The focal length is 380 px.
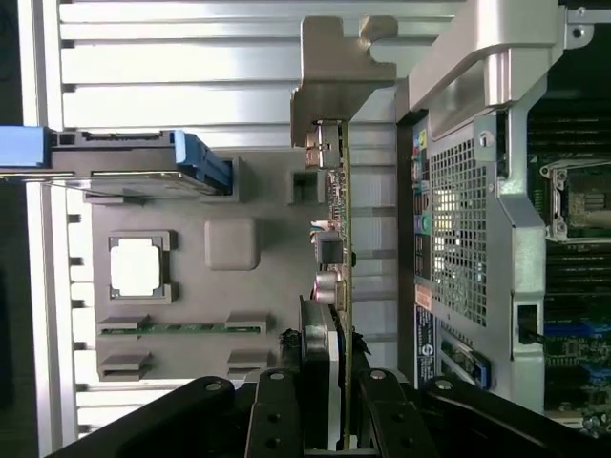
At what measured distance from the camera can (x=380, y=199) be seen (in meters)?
0.352

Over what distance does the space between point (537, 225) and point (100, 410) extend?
0.392 meters

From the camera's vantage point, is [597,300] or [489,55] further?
[597,300]

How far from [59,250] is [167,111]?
164 mm

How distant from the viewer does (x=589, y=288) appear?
0.337 meters

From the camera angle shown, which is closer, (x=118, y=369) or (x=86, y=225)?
(x=118, y=369)

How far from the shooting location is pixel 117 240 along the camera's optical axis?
328 mm

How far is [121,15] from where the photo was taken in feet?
1.128

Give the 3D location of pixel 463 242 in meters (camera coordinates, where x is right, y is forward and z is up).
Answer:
(0.102, 0.239, -0.006)

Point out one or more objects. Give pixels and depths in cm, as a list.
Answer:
- upright gpu [336,244]: 13.2 cm

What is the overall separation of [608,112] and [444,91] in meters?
0.173

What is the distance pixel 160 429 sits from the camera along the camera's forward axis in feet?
0.270

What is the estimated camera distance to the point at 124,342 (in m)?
0.341

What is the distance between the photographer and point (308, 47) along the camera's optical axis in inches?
3.89

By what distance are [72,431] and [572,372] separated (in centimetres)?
47.1

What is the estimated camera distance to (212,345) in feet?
1.129

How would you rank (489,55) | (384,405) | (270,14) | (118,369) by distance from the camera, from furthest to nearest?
(270,14), (118,369), (489,55), (384,405)

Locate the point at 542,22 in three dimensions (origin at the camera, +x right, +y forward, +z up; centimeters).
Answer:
(11.6, 18.0, 10.2)
